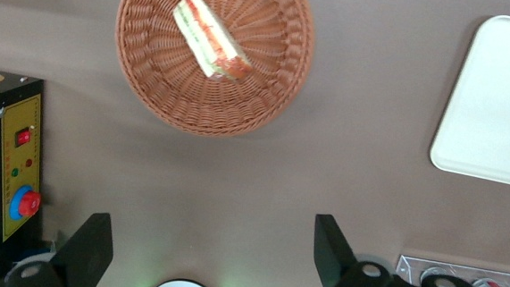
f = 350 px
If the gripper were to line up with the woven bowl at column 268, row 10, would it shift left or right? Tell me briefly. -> Right.
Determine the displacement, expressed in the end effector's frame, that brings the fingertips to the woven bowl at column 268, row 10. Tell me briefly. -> Move 55 mm right, 139 mm up and 397 mm forward.
